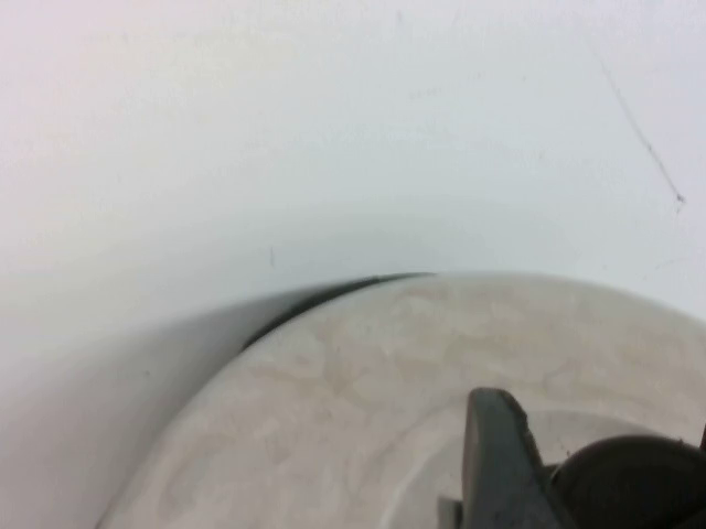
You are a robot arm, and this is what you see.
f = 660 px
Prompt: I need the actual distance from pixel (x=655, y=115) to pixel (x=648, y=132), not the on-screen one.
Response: About 0.3 inches apart.

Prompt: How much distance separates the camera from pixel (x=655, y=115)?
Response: Maybe 10.0 inches.

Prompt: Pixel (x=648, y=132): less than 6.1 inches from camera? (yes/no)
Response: No.

